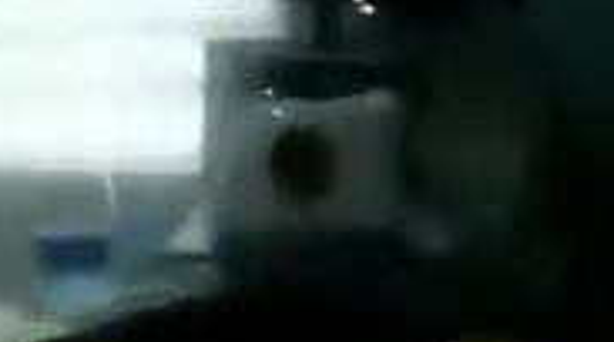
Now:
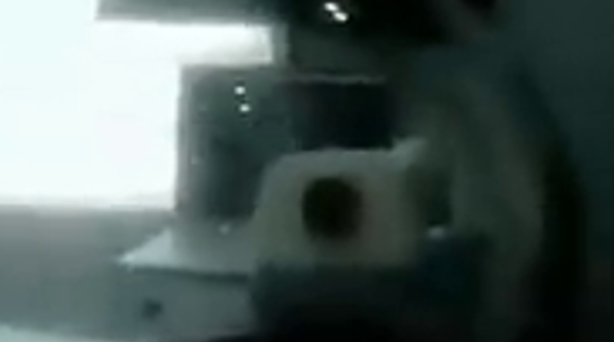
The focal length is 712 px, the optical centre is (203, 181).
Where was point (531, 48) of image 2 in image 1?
[554, 25]
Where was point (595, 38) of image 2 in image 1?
out of view
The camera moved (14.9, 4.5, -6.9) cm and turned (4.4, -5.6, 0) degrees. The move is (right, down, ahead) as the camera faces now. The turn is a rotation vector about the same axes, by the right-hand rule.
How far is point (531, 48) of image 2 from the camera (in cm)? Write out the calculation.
Same point in image 1: (554, 25)
Lens distortion: too large to triangulate
Depth ≈ 115.9 cm
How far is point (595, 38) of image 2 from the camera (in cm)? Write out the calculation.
Same point in image 1: out of view, so can't triangulate
Depth ≈ 111.5 cm
